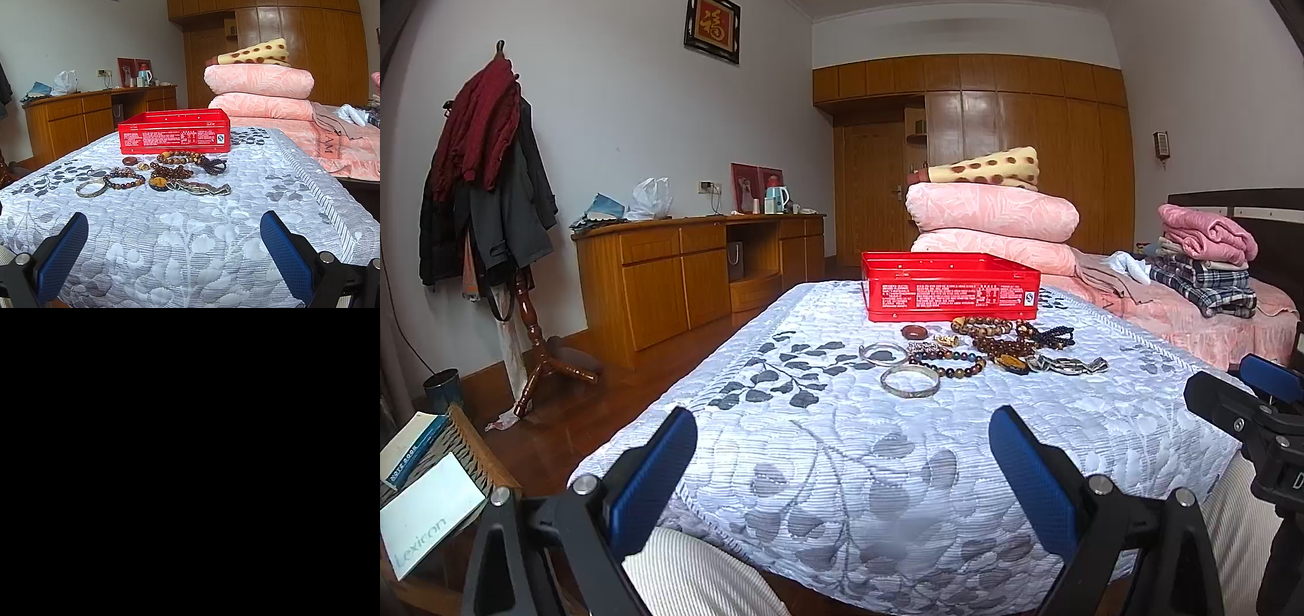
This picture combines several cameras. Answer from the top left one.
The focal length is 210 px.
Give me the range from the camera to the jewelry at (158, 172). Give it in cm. 34.1 cm
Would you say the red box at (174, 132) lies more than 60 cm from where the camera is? no
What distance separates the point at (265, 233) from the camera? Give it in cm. 10.6 cm
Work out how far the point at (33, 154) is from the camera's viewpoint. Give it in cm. 169.6 cm
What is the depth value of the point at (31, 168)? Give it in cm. 167.0 cm
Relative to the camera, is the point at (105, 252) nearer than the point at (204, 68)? yes
